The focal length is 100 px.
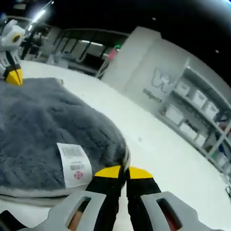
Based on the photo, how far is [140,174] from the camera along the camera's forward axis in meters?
0.09

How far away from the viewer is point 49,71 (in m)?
0.42

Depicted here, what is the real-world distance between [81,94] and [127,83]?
2.28 metres

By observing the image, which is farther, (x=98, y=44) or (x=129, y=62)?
(x=98, y=44)

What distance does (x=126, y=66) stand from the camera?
2.42 meters

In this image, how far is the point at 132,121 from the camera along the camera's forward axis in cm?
39.0

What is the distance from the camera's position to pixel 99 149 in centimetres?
13.2

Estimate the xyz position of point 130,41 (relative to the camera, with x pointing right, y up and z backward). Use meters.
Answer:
(0.375, 2.064, -2.275)

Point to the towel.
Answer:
(22, 130)

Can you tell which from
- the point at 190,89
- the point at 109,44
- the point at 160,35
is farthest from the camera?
the point at 109,44

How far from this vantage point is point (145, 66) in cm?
227.9

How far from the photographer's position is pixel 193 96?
1.48 meters

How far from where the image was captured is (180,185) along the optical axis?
0.557ft

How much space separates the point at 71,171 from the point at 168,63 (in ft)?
9.19

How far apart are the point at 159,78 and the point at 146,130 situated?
2270 mm

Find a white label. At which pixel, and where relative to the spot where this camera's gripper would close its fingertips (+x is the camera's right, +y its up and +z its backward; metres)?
(75, 171), offset (-0.064, -0.001, 0.029)

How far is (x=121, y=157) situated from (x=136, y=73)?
8.369ft

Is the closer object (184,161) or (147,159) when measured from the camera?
(147,159)

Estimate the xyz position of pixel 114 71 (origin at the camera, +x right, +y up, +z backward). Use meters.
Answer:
(-0.041, 1.165, -2.557)
